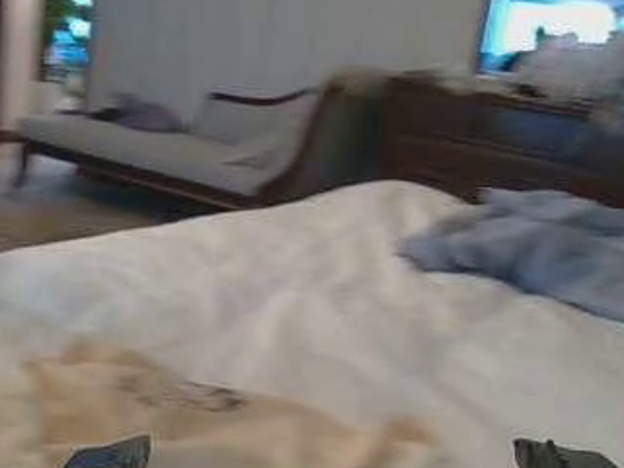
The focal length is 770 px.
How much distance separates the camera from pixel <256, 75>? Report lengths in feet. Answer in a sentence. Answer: Relative to the camera, pixel <256, 75> sits at a depth of 13.5ft.
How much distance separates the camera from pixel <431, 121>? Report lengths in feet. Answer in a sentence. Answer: Relative to the camera, pixel <431, 121> sits at a depth of 10.6ft.
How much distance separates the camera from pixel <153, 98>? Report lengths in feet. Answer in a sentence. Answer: Relative to the camera, pixel <153, 98> sits at a depth of 14.6ft.
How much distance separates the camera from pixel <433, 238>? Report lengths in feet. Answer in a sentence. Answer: Relative to the camera, pixel <433, 238> sits at a depth of 3.6ft.
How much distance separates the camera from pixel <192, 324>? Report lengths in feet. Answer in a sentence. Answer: Relative to the camera, pixel <192, 324> sits at a depth of 2.4ft.
